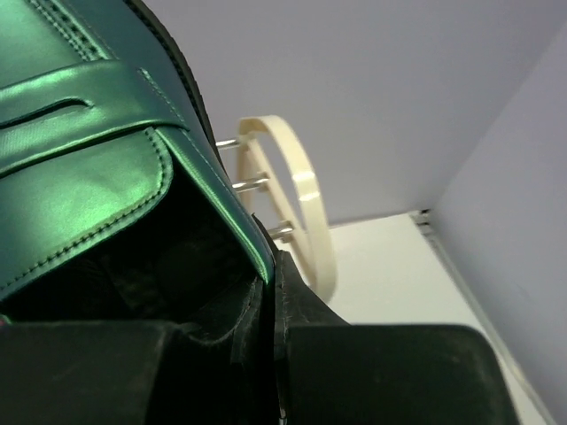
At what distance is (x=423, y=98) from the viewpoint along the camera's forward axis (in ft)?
1.73

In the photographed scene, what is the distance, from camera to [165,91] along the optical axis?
0.368 feet

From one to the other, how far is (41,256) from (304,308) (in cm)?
6.9

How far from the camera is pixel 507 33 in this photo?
1.548ft

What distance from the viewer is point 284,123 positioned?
0.27m

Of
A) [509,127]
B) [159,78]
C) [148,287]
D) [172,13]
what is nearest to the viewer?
[159,78]

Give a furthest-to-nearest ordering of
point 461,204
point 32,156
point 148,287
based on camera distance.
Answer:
point 461,204, point 148,287, point 32,156

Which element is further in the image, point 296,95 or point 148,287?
point 296,95

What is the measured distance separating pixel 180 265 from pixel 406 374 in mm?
136

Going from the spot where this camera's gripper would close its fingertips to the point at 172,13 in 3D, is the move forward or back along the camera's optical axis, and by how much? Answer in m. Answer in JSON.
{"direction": "forward", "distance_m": 0.190}

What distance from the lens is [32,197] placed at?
9.2 cm

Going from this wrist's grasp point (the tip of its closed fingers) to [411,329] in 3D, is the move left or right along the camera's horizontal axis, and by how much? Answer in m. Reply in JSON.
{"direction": "right", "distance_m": 0.017}

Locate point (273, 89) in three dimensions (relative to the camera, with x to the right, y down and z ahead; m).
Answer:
(-0.015, -0.158, 0.442)

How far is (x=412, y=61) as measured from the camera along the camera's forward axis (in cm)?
46.7

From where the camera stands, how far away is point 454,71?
50.1 cm

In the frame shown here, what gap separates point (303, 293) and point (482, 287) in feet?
2.37

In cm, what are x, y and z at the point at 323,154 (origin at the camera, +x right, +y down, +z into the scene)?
(6.2, -9.7, 56.6)

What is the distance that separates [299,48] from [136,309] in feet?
1.17

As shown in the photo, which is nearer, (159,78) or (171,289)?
(159,78)

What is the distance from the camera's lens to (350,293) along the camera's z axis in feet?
2.14

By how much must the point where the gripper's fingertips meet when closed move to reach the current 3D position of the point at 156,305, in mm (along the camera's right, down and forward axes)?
(-51, 20, 4)

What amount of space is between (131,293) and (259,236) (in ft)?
0.25

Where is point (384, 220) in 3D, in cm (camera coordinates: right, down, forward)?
(21.8, 1.1, 77.3)

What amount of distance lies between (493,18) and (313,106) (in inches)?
10.04

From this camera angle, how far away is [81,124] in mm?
98

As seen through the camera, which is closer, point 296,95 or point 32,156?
point 32,156

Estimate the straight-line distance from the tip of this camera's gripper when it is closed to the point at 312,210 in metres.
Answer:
0.09
